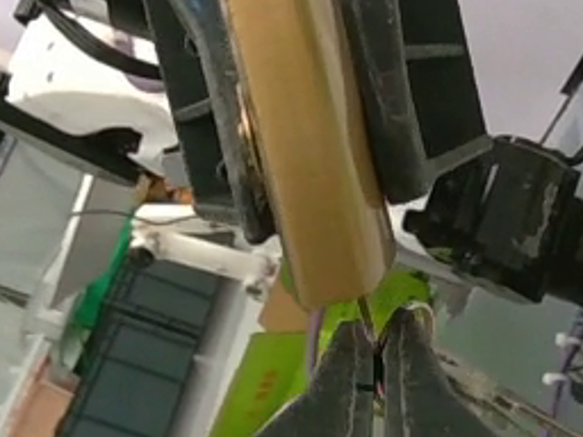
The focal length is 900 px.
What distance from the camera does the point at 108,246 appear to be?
123.2cm

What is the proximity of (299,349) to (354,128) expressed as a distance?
2.748 ft

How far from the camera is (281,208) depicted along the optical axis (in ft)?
0.386

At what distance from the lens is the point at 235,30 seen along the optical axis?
0.115 m

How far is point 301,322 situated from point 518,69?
346mm

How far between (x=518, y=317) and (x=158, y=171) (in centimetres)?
32.8

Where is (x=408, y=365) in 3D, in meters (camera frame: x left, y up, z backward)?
(-0.016, -0.019, -0.117)

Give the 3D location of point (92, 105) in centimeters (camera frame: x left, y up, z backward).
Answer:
(10.2, 5.8, -47.9)

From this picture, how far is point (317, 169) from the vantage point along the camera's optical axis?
0.115 m

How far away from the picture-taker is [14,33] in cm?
85.2

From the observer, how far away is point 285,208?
117 millimetres

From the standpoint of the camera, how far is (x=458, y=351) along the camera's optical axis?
837 mm

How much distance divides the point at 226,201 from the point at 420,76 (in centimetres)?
5.2

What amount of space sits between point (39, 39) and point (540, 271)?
30.0 centimetres

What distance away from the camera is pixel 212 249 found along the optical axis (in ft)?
5.151

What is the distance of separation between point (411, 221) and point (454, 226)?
0.025m

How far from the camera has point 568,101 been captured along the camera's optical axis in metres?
0.795

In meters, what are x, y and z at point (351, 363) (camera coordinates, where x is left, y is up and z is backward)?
(-0.008, -0.019, -0.120)
